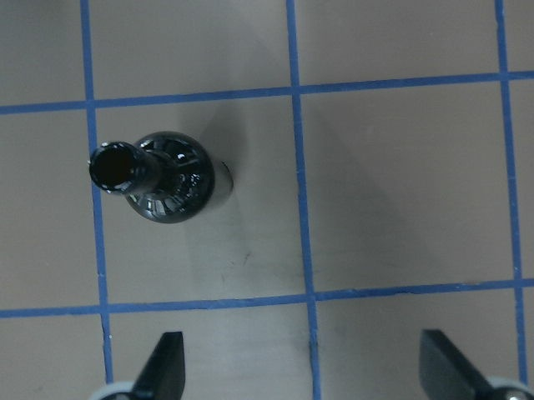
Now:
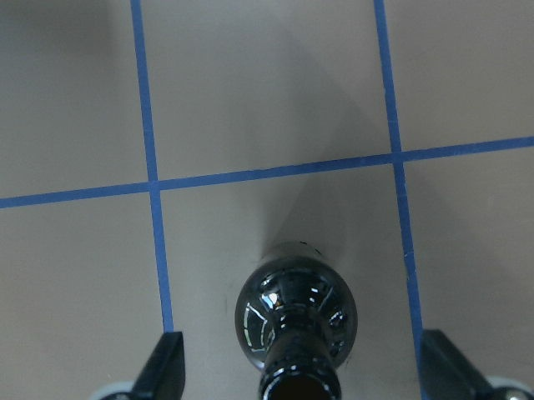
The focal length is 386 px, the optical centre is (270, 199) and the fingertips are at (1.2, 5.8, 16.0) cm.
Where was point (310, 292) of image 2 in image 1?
[177, 154]
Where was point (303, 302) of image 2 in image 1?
[169, 154]
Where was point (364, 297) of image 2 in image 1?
[262, 203]
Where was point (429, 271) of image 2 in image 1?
[317, 186]
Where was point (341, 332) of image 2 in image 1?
[195, 187]
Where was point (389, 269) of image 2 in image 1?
[284, 183]
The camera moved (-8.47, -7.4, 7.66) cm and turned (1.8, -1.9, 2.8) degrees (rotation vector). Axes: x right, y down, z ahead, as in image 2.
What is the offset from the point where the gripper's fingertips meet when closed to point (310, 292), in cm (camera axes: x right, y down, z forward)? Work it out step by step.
In image 1: (177, 154)
Lens distortion: small
With the camera's turn undone = (177, 154) rotated by (-1.8, 1.9, -2.8) degrees = (189, 171)
Disparity in x = 189 − 310 = -121 px
Pixels from centre = 189 − 270 = -81 px
Depth = (focal length × move right − pixels from centre × move ahead) / disparity = (386 × (-8.47) − (-81) × 7.66) / (-121) = (-3269.42 − (-620.46)) / (-121) = -2648.96 / (-121) = 21.9 cm
Right of the camera = (x − centre x) × depth / focal length = (310 − 270) × 21.9 / 386 = 2.3 cm
Down from the camera = (y − centre y) × depth / focal length = (292 − 199) × 21.9 / 386 = 5.3 cm
From the fingertips = (right, down, depth) − fingertips = (2.3, 5.3, 21.9) − (1.2, 5.8, 16.0) = (1.1, -0.5, 5.9) cm
Would the fingertips close on that exact spot? no
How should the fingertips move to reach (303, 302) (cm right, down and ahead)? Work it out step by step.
In image 1: (169, 154)
Lens distortion: small
With the camera's turn undone = (169, 154) rotated by (-1.8, 1.9, -2.8) degrees = (181, 171)
Disparity in y = 171 − 302 = -131 px
Pixels from centre = 171 − 199 = -28 px
Depth = (focal length × move down − pixels from centre × move ahead) / disparity = (386 × (-7.4) − (-28) × 7.66) / (-131) = (-2856.4 − (-214.48)) / (-131) = -2641.92 / (-131) = 20.2 cm
Right of the camera = (x − centre x) × depth / focal length = (303 − 270) × 20.2 / 386 = 1.7 cm
Down from the camera = (y − centre y) × depth / focal length = (302 − 199) × 20.2 / 386 = 5.4 cm
From the fingertips = (right, down, depth) − fingertips = (1.7, 5.4, 20.2) − (1.2, 5.8, 16.0) = (0.5, -0.4, 4.2) cm
Would the fingertips close on that exact spot? no
